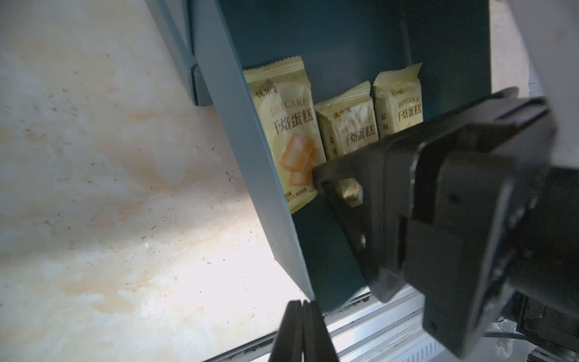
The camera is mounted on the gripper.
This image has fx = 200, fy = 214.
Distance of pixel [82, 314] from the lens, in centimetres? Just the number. 15.5
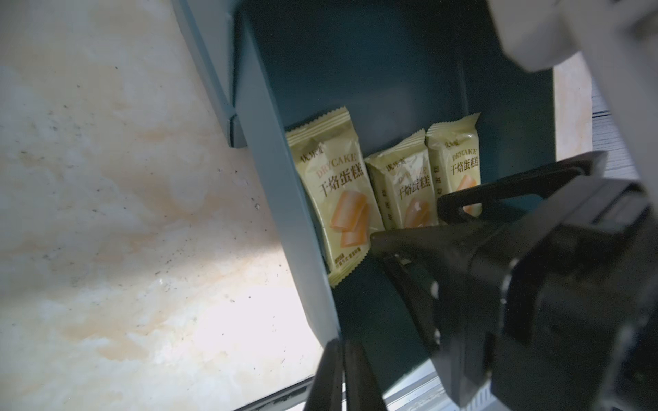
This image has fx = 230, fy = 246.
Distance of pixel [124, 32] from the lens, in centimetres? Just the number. 15.9
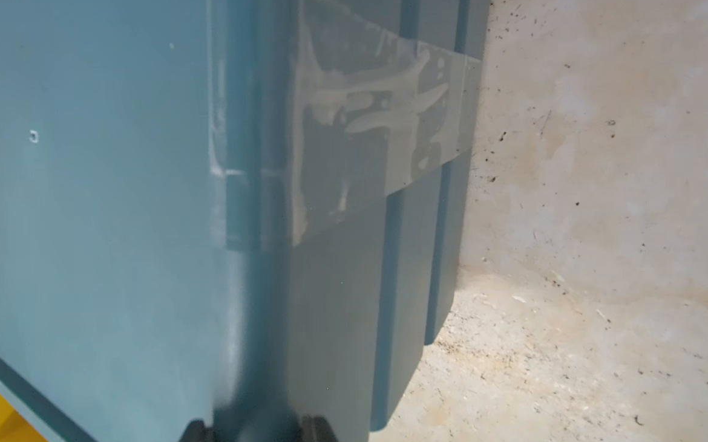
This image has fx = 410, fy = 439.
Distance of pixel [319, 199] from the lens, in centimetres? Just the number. 8.4
